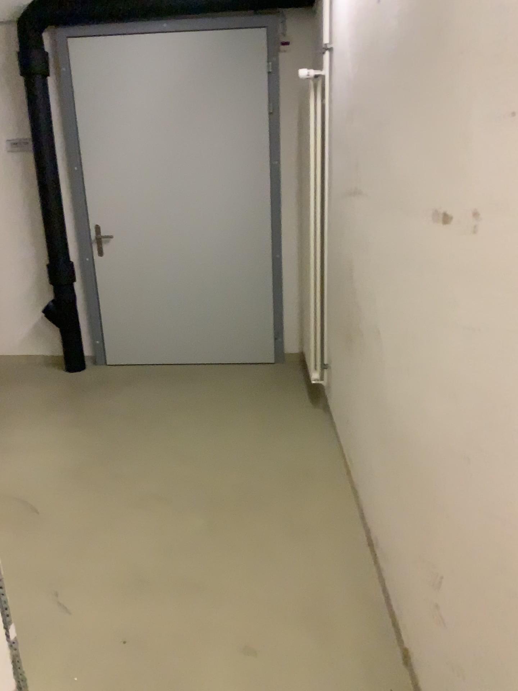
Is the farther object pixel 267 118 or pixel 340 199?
pixel 267 118

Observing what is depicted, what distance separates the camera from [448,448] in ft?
4.24

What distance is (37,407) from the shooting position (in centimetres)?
376

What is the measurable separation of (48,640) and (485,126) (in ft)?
6.33

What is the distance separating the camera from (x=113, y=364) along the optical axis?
4.47 meters

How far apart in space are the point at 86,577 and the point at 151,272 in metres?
2.55

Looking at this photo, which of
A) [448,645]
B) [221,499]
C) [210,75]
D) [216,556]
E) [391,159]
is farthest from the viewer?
[210,75]

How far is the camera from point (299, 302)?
425cm

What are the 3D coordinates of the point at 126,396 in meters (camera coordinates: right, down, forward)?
(-0.90, 0.40, 3.89)

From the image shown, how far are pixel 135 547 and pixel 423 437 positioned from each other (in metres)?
1.37

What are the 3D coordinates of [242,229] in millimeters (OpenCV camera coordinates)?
(-110, -792, 4133)

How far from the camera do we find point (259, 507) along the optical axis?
256 centimetres

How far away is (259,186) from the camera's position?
4039mm

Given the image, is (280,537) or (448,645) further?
(280,537)

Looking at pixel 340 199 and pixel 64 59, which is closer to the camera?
pixel 340 199

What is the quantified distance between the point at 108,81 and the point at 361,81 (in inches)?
94.2

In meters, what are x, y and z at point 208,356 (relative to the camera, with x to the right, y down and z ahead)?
(-0.39, 0.14, 4.41)

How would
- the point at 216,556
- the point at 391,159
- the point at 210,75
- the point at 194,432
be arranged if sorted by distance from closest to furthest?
the point at 391,159 → the point at 216,556 → the point at 194,432 → the point at 210,75

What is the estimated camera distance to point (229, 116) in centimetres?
390

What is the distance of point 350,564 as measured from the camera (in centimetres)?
216

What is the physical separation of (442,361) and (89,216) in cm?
346

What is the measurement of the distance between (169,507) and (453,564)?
5.17ft

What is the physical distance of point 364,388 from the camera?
234 cm
